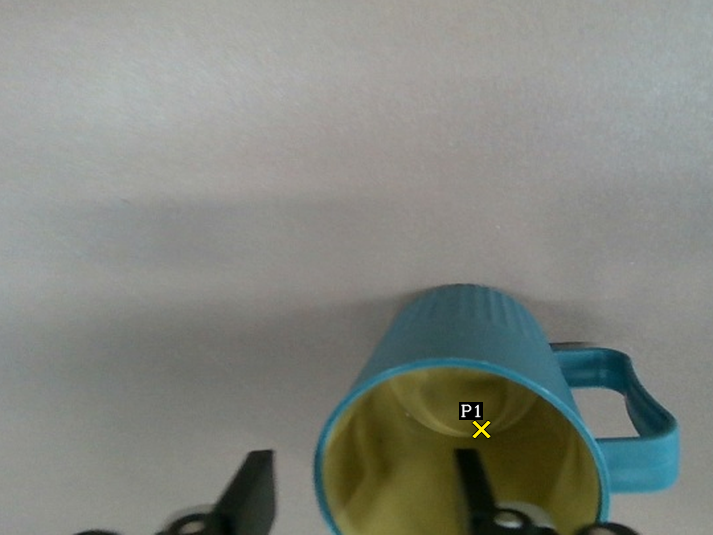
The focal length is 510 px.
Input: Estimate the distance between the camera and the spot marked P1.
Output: approximately 22.1 cm
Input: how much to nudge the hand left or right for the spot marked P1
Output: right by 4.7 cm
